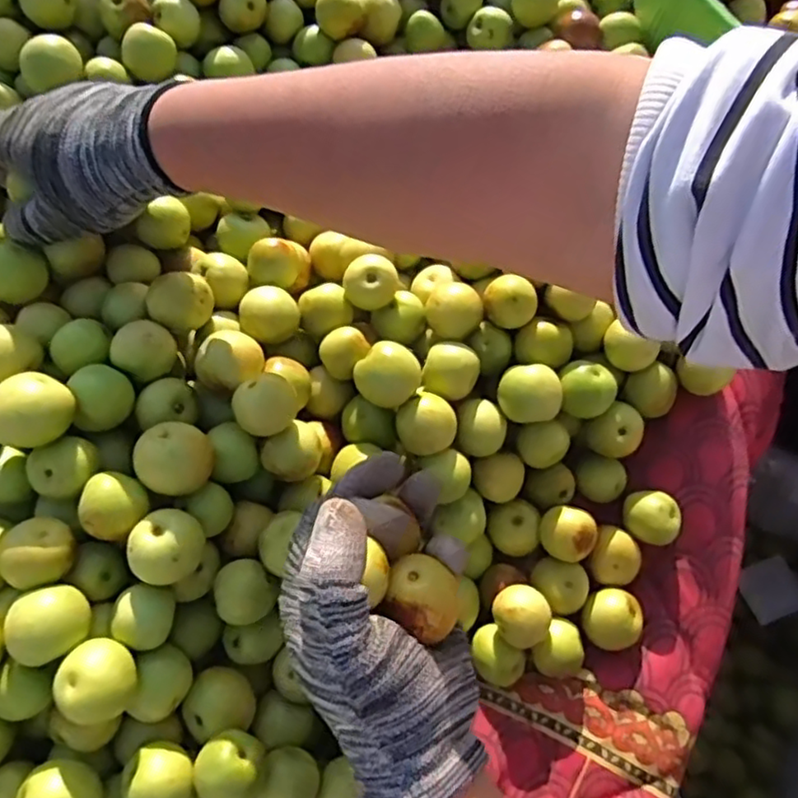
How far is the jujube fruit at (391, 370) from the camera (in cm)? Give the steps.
Opposite edges: (411, 351), (365, 399)
Real span ≈ 3.8 cm
Span in the image = √((411 − 365)² + (399 − 351)²) = 66 px
Focal length ≈ 650 px
Distance from the camera = focal length × real span ÷ span in the image = 650 × 3.8 ÷ 66 = 37.4 cm
